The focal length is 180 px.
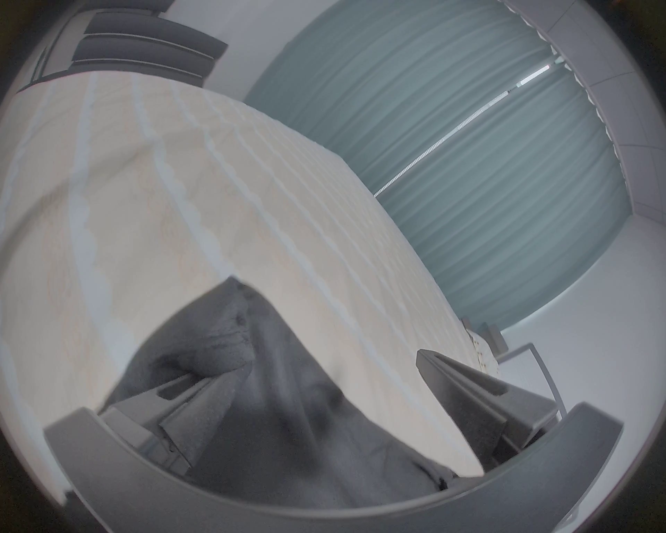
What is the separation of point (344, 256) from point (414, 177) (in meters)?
1.190

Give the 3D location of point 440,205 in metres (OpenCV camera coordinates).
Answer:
(0.763, -0.435, 1.120)

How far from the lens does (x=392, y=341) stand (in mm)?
226

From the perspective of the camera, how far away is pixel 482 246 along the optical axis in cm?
110.8

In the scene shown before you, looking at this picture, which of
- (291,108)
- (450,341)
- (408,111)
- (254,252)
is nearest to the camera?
(254,252)

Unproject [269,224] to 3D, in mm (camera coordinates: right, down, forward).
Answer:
(-65, -43, 175)

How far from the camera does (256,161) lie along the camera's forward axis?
9.02 inches

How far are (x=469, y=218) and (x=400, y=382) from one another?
135.5cm

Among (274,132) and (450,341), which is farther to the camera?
(450,341)

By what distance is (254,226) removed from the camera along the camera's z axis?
0.517ft

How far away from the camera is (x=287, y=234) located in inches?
7.42

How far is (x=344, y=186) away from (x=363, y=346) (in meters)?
0.507

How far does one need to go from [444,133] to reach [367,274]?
133.4 cm

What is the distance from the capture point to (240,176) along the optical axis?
0.183 m

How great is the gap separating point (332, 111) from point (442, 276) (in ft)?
5.132

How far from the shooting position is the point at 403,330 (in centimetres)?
27.1

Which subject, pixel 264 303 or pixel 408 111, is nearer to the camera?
pixel 264 303

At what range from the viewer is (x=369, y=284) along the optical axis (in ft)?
0.887

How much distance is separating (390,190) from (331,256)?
1.189 metres

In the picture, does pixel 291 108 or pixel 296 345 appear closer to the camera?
pixel 296 345

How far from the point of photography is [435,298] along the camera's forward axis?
708 millimetres

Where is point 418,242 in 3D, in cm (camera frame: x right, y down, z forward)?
(64.1, -18.2, 126.7)

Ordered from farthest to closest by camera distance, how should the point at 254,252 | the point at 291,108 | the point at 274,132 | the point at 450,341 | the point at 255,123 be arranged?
the point at 291,108
the point at 450,341
the point at 274,132
the point at 255,123
the point at 254,252
